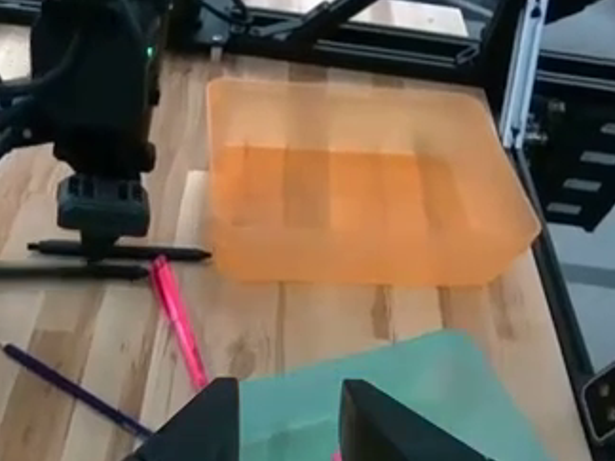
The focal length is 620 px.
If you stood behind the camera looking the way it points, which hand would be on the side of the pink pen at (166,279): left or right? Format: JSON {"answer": "left"}
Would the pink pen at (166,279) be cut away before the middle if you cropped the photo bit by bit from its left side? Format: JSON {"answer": "yes"}
